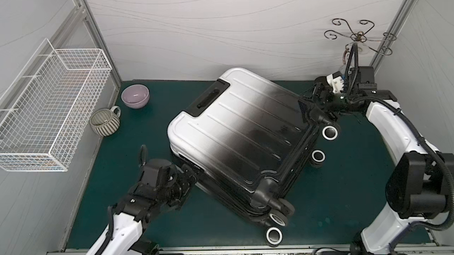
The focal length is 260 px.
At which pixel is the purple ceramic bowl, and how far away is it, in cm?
(135, 96), 114.2 cm
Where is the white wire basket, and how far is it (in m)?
(38, 122), 0.696 m
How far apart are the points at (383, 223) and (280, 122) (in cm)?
36.7
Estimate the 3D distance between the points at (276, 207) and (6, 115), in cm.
69.0
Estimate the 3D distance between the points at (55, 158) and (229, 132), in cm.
44.1
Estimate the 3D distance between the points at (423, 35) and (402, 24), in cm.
11.7
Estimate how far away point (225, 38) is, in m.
1.12
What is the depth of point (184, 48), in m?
1.09
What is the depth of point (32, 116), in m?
0.69
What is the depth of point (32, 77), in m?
0.69
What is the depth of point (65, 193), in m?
0.87
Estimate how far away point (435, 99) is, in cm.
84.9
